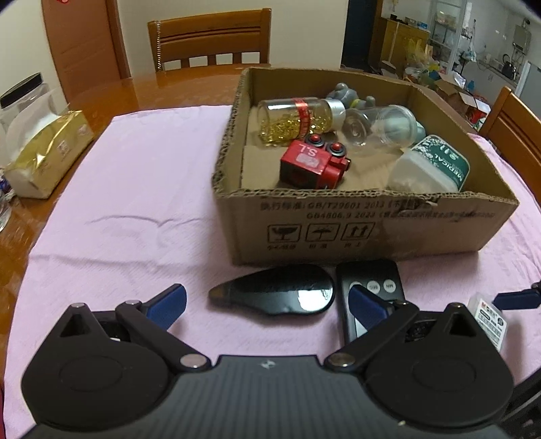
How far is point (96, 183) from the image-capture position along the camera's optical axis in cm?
24.3

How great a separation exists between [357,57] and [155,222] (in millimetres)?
4012

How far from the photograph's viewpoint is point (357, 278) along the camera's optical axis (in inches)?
6.79

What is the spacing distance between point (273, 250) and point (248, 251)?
17mm

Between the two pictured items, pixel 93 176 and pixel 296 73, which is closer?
pixel 93 176

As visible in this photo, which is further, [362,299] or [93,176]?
[93,176]

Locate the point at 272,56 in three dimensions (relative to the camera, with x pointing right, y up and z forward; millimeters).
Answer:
(38, 1345, 1653)

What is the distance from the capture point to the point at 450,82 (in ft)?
6.939

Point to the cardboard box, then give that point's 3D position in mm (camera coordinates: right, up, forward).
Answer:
(365,216), at (58, 7, 142)

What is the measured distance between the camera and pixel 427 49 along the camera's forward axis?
2410 millimetres

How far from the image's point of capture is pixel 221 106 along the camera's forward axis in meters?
0.341

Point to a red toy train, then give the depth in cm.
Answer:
(311, 164), 19.4 cm

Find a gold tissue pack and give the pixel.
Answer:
(47, 151)

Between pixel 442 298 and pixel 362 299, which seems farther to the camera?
pixel 442 298

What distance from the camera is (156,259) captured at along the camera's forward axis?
18.7 cm

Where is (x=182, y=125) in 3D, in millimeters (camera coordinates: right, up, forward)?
(-117, 140, 310)

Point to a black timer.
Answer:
[372, 287]

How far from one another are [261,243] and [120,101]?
45.1 centimetres

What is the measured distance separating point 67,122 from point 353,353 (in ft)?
1.307

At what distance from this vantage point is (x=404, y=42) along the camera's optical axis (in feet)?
7.820

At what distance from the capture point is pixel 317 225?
14.7cm
